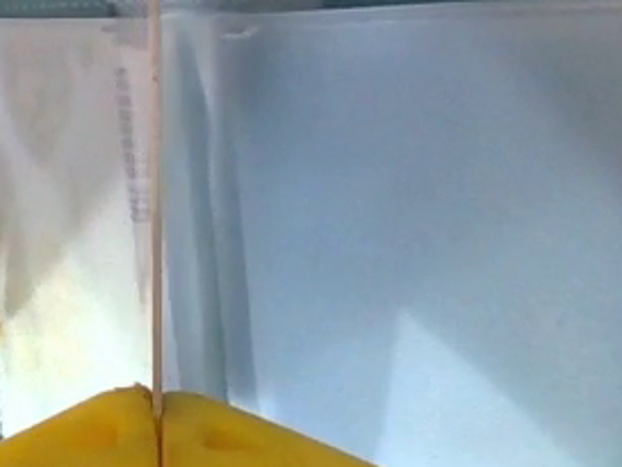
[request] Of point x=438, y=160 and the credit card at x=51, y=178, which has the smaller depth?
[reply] point x=438, y=160
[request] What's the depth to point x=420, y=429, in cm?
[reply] 11.0cm
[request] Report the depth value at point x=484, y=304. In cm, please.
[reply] 10.0cm
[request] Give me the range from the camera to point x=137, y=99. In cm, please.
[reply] 12.5cm
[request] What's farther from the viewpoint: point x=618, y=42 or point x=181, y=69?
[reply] point x=181, y=69
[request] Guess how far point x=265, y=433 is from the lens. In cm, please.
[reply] 8.4cm
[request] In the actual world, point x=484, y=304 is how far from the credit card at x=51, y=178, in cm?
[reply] 7.9cm
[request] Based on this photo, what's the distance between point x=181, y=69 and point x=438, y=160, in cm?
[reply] 4.1cm
